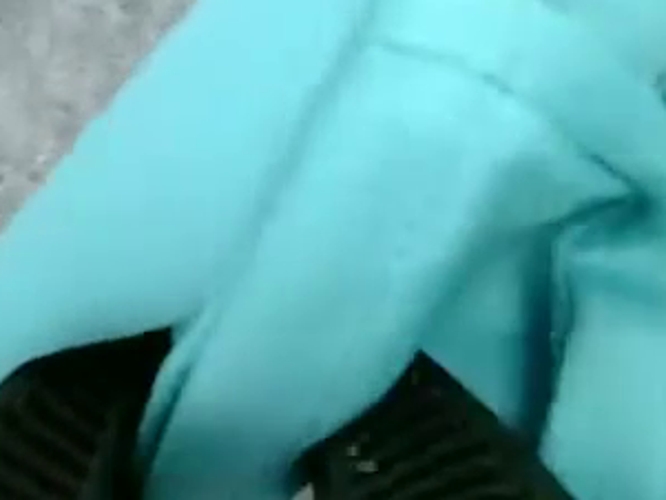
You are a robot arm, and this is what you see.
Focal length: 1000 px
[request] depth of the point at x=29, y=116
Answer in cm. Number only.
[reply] 14.5
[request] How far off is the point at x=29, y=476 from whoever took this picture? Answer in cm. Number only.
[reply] 9.4
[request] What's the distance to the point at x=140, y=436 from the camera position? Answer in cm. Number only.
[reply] 11.0
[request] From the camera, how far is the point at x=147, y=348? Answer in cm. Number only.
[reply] 11.5
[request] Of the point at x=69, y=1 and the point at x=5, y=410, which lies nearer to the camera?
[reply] point at x=5, y=410
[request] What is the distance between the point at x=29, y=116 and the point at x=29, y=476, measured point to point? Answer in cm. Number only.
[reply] 6.7
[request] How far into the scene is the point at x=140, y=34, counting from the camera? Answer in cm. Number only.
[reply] 14.1
